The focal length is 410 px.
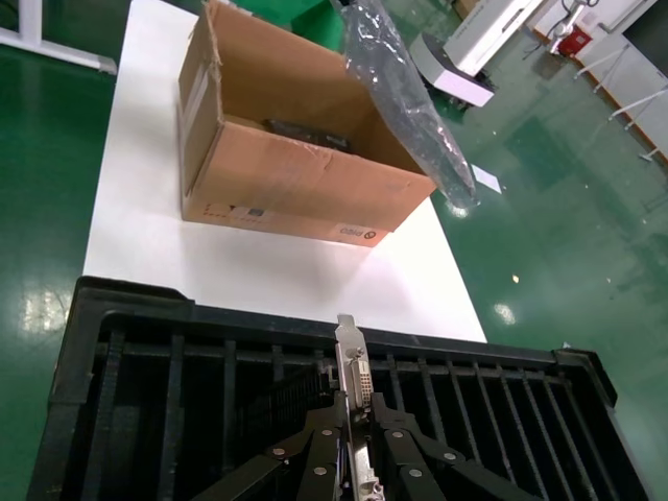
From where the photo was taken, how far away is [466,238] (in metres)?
2.233

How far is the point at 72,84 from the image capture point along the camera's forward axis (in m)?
1.408

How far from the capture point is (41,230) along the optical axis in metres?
1.089

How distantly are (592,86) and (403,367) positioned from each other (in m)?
7.870

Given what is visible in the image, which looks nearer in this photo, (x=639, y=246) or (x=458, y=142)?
(x=458, y=142)

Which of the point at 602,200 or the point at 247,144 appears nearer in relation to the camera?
the point at 247,144

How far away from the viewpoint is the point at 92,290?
0.258 metres

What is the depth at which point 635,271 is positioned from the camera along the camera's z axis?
3334 mm

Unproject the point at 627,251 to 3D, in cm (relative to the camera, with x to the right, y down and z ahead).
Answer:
(252.1, -1.9, 349.8)

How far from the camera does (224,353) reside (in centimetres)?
31.5

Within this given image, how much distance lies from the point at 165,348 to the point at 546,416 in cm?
43.3

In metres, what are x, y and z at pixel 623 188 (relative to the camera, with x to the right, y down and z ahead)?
(3.243, -0.732, 4.565)

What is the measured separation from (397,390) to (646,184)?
245.32 inches

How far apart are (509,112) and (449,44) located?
4.228 ft

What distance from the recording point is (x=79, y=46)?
154.6cm

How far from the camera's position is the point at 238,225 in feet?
1.798

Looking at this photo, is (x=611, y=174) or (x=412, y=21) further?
(x=611, y=174)
